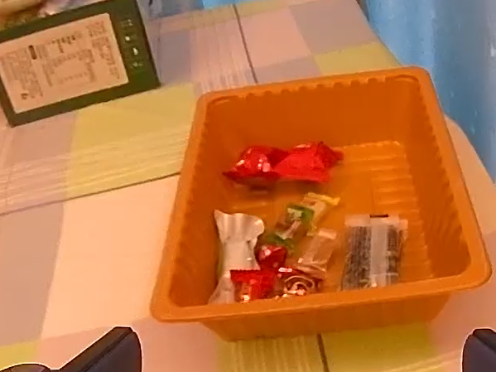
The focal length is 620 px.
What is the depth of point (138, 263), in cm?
50.9
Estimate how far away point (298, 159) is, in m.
0.537
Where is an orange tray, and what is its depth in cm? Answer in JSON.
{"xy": [384, 119], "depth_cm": 57.5}
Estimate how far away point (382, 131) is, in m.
0.580
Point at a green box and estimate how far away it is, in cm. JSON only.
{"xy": [76, 51], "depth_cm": 68.0}
